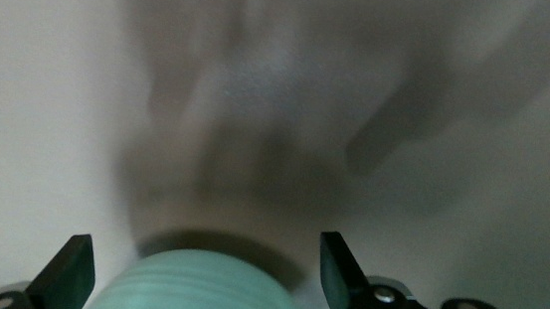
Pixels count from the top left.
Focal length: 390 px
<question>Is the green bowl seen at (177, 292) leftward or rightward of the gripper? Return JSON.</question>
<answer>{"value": "left"}</answer>
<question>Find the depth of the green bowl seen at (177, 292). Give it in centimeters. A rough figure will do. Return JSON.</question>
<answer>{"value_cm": 17}</answer>
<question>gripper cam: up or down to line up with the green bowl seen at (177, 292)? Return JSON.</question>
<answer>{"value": "down"}</answer>
